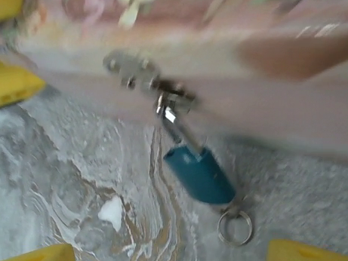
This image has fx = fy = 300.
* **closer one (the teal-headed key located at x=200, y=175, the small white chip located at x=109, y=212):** The teal-headed key.
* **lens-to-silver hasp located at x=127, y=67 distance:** 95mm.
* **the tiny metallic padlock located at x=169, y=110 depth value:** 106mm.
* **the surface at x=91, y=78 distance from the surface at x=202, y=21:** 68mm.
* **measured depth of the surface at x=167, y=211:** 155mm.
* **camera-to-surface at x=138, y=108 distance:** 155mm.
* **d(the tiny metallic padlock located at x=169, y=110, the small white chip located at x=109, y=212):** 99mm.
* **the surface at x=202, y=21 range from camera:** 71mm.
